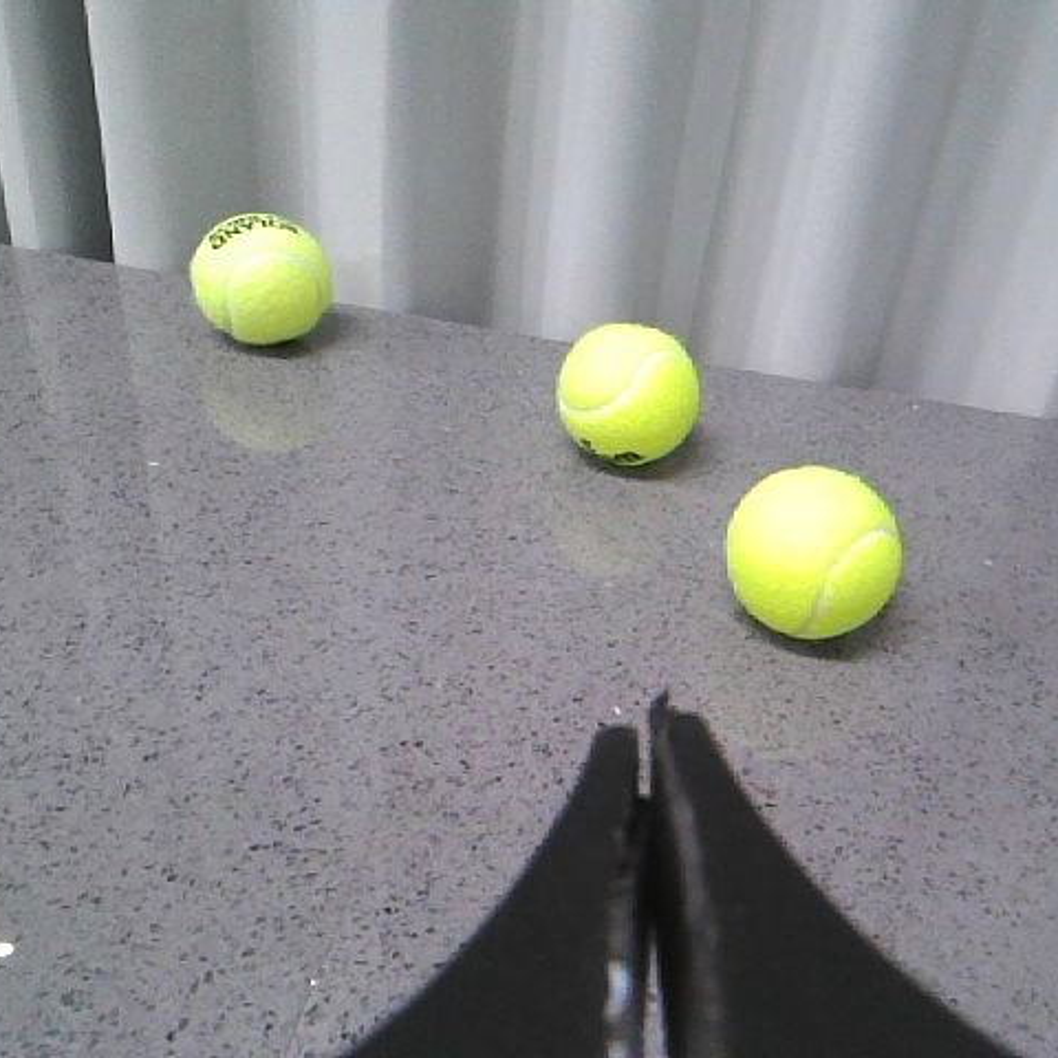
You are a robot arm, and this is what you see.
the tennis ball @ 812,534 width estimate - 64 millimetres
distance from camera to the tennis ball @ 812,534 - 397 millimetres
